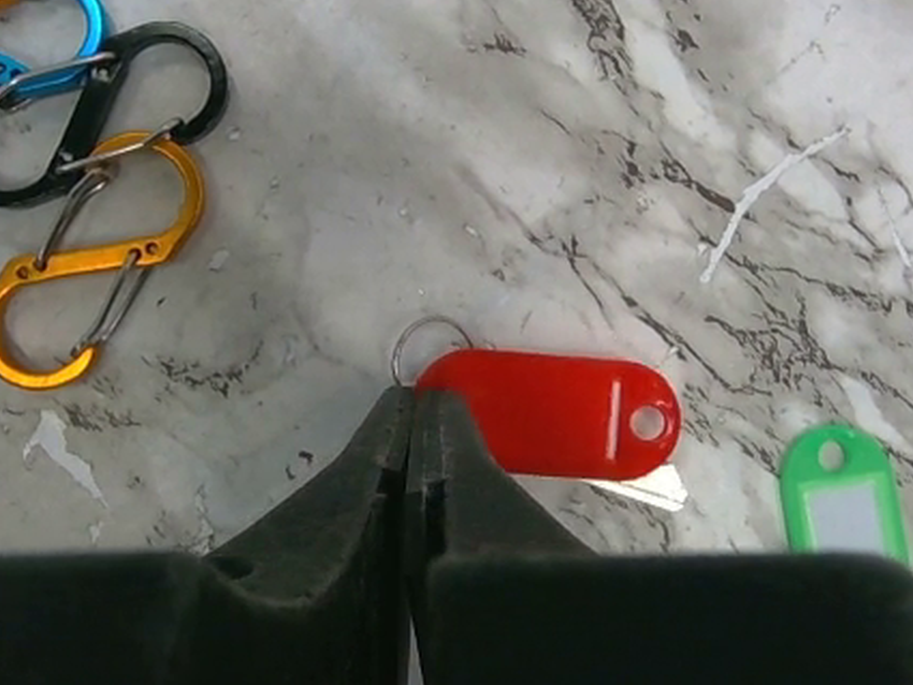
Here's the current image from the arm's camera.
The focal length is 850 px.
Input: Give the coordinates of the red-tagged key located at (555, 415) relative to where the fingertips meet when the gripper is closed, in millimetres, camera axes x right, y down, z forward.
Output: (24, 2, 3)
